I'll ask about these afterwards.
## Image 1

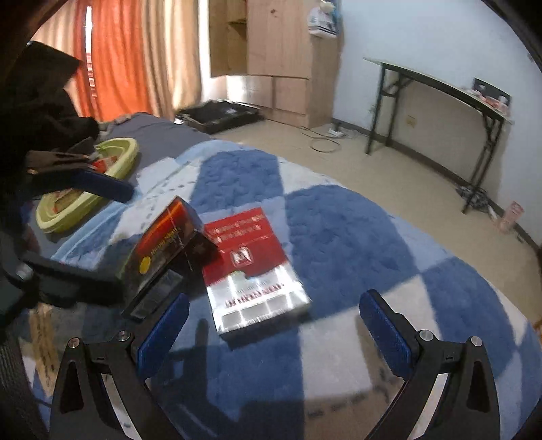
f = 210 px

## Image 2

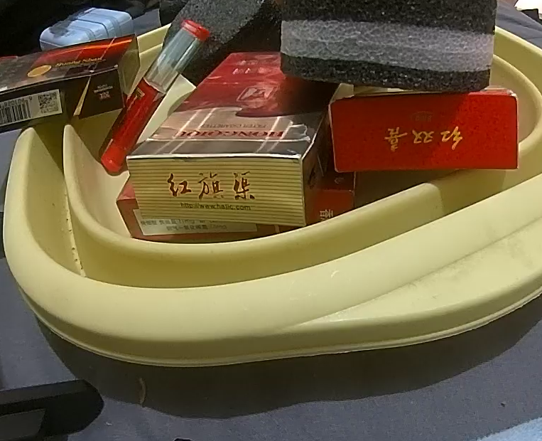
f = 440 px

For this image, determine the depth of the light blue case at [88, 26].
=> The picture puts the light blue case at [88, 26] at a depth of 37.5 centimeters.
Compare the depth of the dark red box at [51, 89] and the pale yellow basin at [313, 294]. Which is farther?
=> Comparing the dark red box at [51, 89] with the pale yellow basin at [313, 294], the object at greater depth is the dark red box.
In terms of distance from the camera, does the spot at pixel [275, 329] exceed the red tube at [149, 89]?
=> No.
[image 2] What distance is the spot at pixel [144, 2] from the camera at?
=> Looking through the camera, the spot at pixel [144, 2] is about 47.8 centimeters away.
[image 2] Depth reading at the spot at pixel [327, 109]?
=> The spot at pixel [327, 109] appears at a camera distance of 15.8 centimeters.
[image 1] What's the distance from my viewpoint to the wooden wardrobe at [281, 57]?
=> Measured from the camera, the wooden wardrobe at [281, 57] is 142.2 centimeters away.
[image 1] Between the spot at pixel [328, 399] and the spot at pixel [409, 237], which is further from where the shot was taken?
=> As for the spot at pixel [409, 237] and the spot at pixel [328, 399], the farther away is the spot at pixel [409, 237].
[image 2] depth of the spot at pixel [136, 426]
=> As far as I can tell, the spot at pixel [136, 426] is 13.3 centimeters from the camera.
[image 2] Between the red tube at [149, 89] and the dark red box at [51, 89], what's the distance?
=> The Euclidean distance from the red tube at [149, 89] to the dark red box at [51, 89] measures 5.9 centimeters.
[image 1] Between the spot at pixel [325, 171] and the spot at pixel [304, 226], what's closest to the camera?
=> For the spot at pixel [325, 171] versus the spot at pixel [304, 226], closer to the camera is the spot at pixel [304, 226].
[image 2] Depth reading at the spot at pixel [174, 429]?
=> The camera sees the spot at pixel [174, 429] at a depth of 12.9 centimeters.
